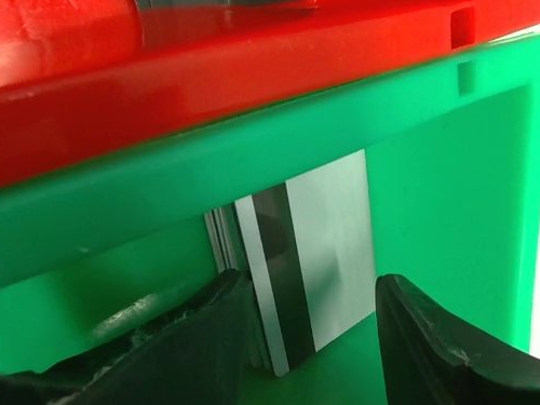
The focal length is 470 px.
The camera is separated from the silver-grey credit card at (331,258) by seventeen centimetres.
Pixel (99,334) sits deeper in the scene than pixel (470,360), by seven centimetres.
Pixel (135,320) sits fifteen centimetres from the camera.
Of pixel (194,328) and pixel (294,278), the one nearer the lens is pixel (194,328).
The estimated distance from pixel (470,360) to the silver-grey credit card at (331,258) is ten centimetres.
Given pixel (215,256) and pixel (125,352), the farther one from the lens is pixel (215,256).
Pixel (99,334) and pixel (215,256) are four centimetres apart.
